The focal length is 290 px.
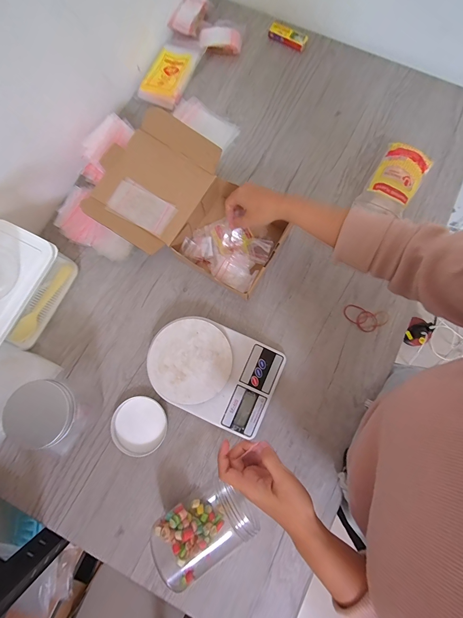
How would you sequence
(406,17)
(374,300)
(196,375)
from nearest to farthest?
(196,375)
(374,300)
(406,17)

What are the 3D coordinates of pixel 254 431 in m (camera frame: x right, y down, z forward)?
(0.038, 0.200, 0.467)

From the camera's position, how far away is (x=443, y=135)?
579 mm

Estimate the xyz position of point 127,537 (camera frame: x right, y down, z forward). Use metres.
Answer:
(-0.165, 0.361, 0.452)

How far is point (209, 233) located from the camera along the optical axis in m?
0.542

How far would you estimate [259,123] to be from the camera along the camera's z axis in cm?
60.0

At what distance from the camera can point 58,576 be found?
674 millimetres

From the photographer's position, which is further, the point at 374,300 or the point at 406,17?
the point at 406,17

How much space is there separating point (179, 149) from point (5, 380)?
495 millimetres

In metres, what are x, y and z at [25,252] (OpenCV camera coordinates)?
(-0.326, -0.089, 0.454)

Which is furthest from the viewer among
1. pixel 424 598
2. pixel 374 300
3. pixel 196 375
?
pixel 374 300

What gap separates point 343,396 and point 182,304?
1.056 feet

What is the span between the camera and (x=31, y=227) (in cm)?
51.8

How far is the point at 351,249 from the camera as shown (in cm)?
39.8

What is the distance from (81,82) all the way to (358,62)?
56.8 cm

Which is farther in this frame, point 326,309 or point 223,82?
point 223,82

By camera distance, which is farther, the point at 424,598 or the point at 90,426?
the point at 90,426

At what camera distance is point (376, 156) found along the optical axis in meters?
0.574

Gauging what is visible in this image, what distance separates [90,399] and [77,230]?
0.988 feet

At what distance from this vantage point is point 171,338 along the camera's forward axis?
474mm

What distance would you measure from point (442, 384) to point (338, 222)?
25.4 centimetres

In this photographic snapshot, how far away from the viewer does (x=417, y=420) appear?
238mm

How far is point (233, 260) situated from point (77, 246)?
0.994 ft
